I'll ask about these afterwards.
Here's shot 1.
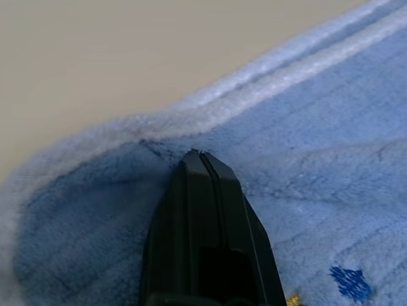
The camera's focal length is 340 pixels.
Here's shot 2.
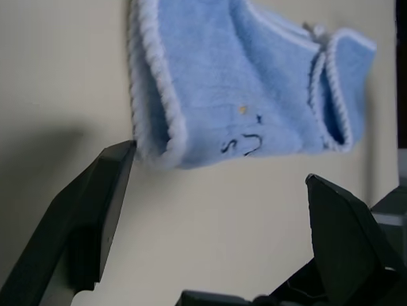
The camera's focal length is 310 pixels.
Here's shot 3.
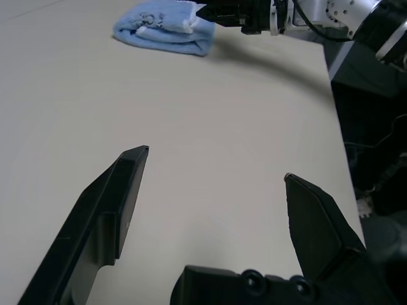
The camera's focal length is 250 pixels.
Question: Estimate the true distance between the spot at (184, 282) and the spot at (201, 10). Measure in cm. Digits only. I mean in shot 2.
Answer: 16.2

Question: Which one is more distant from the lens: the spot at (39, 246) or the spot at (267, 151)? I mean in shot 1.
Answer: spot at (267, 151)

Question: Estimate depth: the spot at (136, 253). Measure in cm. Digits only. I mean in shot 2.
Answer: 16.7

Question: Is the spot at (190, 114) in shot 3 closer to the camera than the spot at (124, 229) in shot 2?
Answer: no

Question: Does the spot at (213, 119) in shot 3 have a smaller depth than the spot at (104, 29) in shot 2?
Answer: no

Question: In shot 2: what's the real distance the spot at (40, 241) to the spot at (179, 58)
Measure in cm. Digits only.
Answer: 12.6

